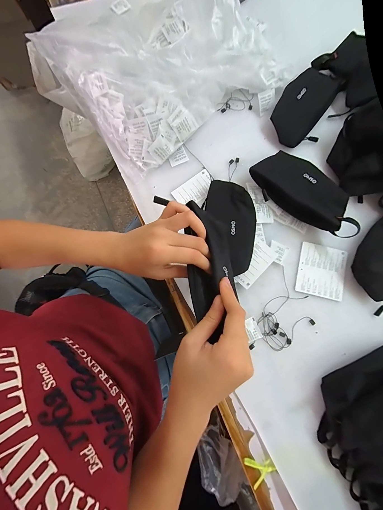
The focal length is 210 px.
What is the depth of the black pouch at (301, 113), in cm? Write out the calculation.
Endpoints: (331, 76), (280, 143)
Actual size ≈ 18.2 cm
Size in the image = √((331 - 280)² + (143 - 76)²) = 84 px
Depth = focal length × actual size / size in the image = 210 × 18.2 / 84 = 45.5 cm
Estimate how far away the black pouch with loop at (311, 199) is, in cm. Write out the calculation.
Endpoints: (261, 160), (359, 232)
Actual size ≈ 23.7 cm
Size in the image = √((359 - 261)² + (232 - 160)²) = 122 px
Depth = focal length × actual size / size in the image = 210 × 23.7 / 122 = 40.8 cm
